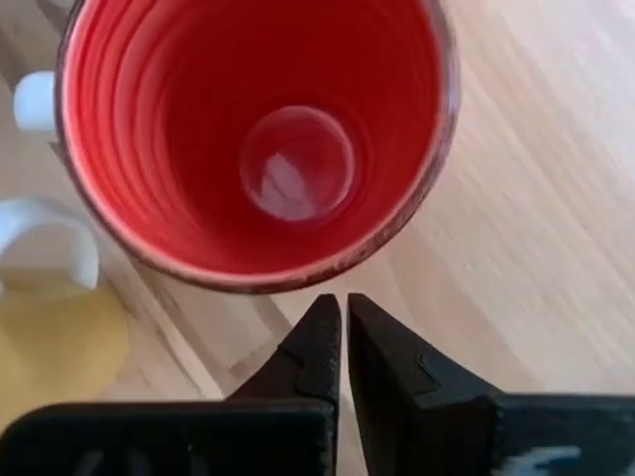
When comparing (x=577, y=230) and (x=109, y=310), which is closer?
(x=577, y=230)

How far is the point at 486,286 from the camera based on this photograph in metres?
0.192

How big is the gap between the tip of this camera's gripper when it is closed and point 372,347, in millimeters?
30

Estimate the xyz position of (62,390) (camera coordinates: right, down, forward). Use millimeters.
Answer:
(-105, 63, 173)

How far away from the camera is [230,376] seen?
24.2cm

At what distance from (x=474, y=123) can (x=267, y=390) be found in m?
0.170

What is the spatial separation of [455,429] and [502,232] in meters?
0.161

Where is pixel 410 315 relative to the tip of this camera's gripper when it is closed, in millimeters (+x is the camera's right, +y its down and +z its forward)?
(35, 16, 85)

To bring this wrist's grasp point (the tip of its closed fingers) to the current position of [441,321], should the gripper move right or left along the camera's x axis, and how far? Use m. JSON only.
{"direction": "right", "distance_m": 0.048}

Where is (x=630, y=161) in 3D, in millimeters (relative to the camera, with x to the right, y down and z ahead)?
(136, -33, 191)

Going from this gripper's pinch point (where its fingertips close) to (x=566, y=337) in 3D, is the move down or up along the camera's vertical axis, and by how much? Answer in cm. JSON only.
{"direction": "down", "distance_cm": 2.5}

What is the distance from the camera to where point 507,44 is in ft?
0.633

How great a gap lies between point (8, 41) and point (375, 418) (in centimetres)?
30.2

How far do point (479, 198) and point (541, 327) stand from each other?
0.062m

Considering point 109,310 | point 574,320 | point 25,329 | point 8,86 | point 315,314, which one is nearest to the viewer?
point 315,314

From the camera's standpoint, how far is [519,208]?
0.192 meters

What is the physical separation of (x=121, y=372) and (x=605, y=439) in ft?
0.845

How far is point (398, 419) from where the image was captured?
2.57 inches

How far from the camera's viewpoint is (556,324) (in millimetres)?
190

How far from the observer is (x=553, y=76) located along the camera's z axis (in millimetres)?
192

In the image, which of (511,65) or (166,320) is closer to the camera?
(511,65)

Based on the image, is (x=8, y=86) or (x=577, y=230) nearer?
(x=577, y=230)

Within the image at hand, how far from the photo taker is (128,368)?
0.806 feet

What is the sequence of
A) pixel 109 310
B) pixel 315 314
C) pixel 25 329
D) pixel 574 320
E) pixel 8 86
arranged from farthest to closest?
pixel 8 86 → pixel 109 310 → pixel 574 320 → pixel 25 329 → pixel 315 314

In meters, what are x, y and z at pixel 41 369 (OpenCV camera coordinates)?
(-0.105, 0.050, 0.158)

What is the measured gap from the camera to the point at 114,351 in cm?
22.6
